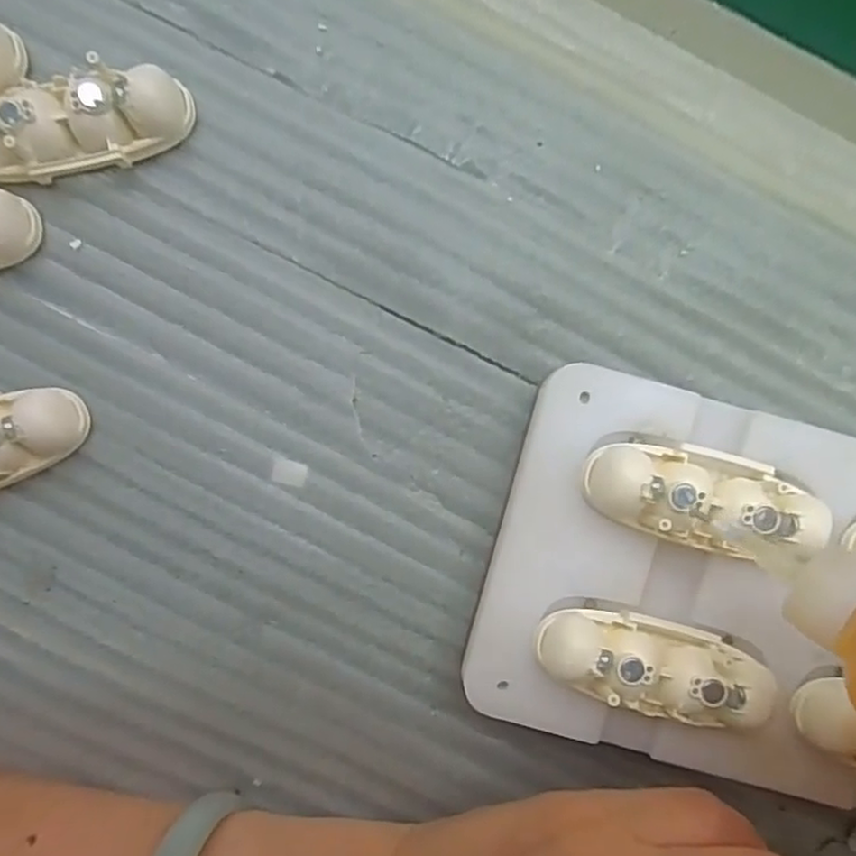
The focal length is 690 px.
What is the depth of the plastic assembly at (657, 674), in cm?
18.1
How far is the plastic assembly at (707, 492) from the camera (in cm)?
17.7
